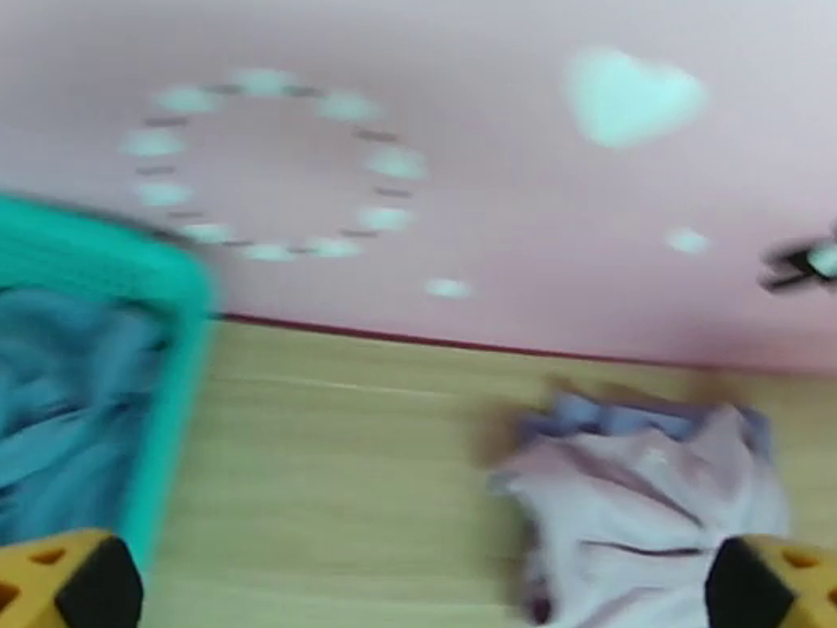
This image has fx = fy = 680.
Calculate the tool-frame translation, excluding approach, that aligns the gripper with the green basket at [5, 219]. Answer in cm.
left: 27.9 centimeters, down: 7.7 centimeters

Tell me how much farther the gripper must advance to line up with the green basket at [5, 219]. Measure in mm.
303 millimeters

